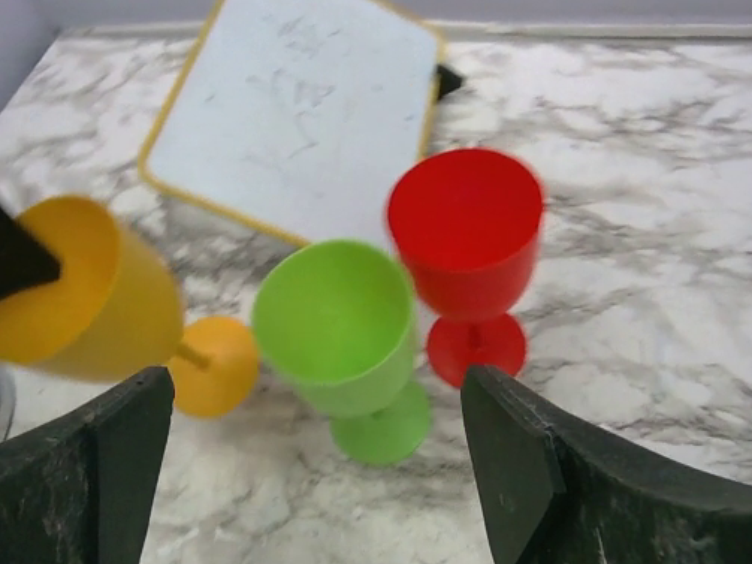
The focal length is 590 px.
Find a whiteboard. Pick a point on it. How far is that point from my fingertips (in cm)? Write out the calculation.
Where the fingertips would meet: pixel (316, 377), depth ≈ 14.9 cm
Whiteboard: pixel (289, 129), depth ≈ 47.5 cm
Forward = object depth - fingertip depth = 47.5 - 14.9 = 32.6 cm
Right of the fingertips ≈ -3.7 cm
Down from the fingertips ≈ -16.0 cm
Total distance = √(forward² + right² + down²) = √(32.6² + (-3.7)² + (-16.0)²) = 36.5 cm
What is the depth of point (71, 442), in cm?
9.4
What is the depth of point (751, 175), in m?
0.470
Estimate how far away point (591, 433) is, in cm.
9.7
